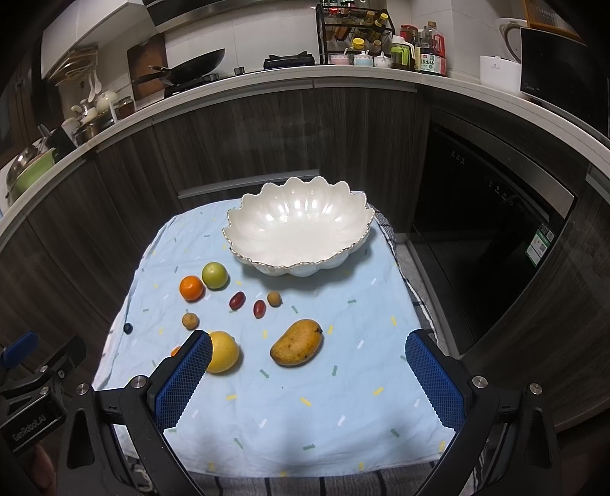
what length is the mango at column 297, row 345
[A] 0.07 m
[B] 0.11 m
A
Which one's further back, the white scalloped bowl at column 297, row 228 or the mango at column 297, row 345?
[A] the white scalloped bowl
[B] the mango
A
